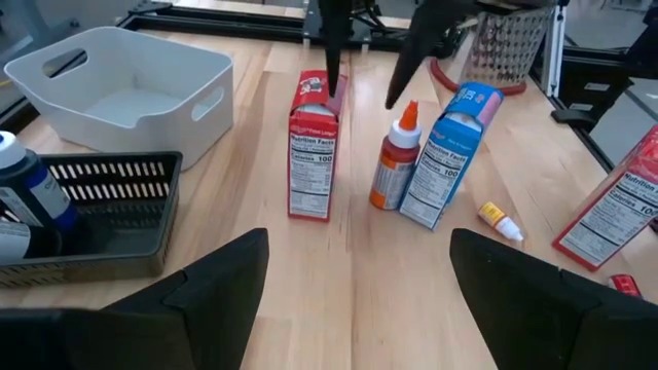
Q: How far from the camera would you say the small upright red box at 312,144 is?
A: 258 mm
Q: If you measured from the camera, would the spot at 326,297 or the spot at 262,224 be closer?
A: the spot at 326,297
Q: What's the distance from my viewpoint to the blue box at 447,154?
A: 268 mm
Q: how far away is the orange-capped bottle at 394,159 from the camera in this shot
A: 304 mm
